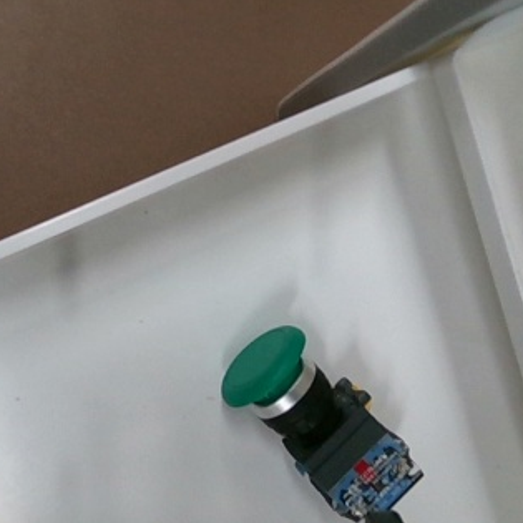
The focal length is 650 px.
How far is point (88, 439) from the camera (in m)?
0.250
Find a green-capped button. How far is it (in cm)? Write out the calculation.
Position in the image: (268, 369)
Edge pixels: (229, 405), (302, 333)
Span in pixels = √((302 − 229)² + (405 − 333)²) = 103 px
True span ≈ 3.8 cm
Depth = focal length × true span / span in pixels = 650 × 3.8 / 103 = 24.0 cm
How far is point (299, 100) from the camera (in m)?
0.292
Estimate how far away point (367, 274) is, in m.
0.262
